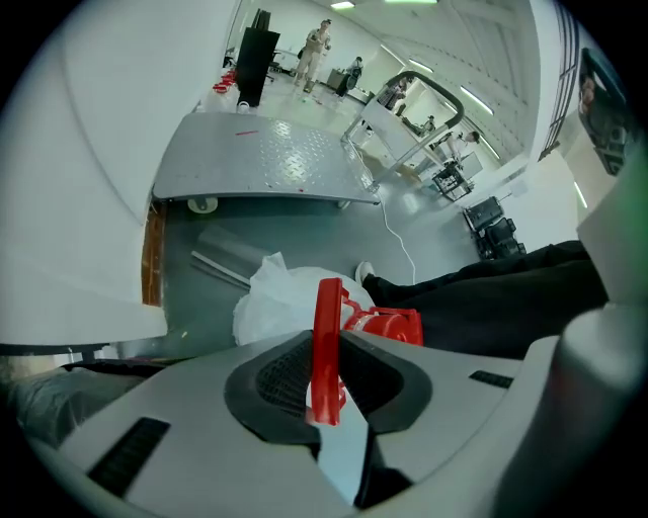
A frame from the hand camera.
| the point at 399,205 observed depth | 1310 millimetres |
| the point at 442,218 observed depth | 1871 millimetres |
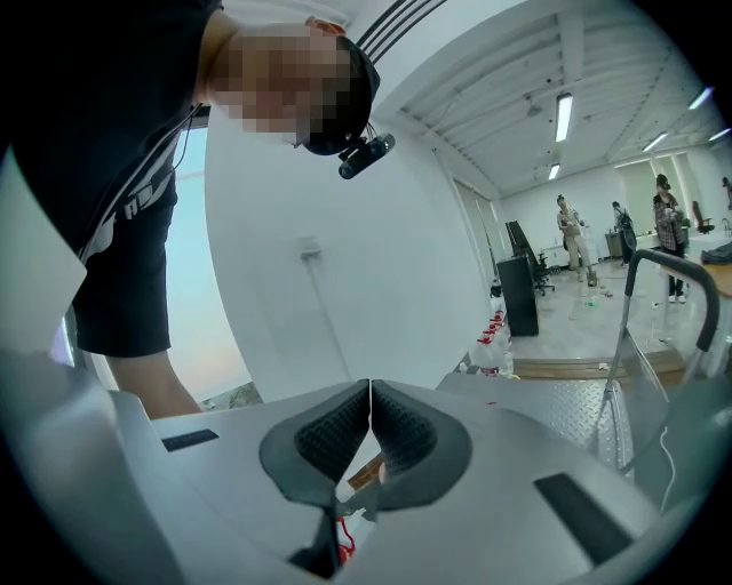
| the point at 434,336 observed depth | 1114 millimetres |
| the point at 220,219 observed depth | 469 millimetres |
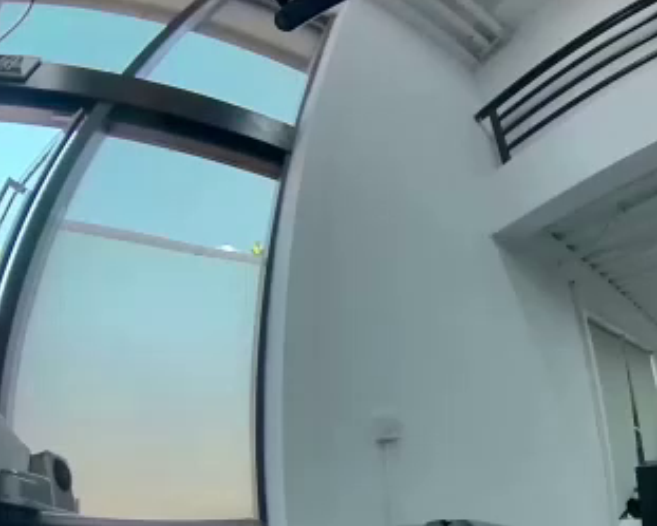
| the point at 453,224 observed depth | 1670 millimetres |
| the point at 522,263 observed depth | 1883 millimetres |
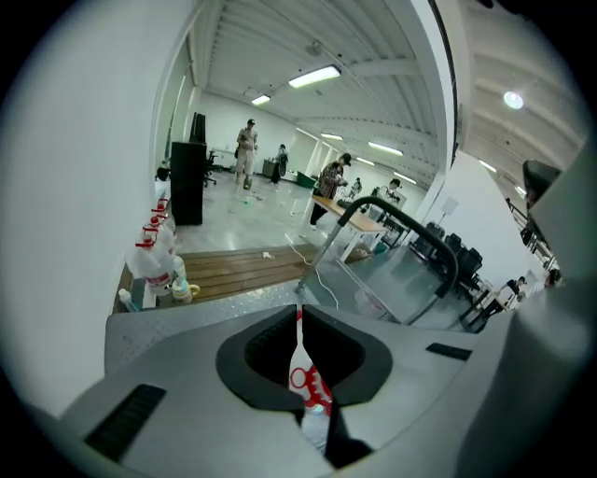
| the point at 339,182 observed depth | 2404 millimetres |
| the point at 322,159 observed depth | 6255 millimetres |
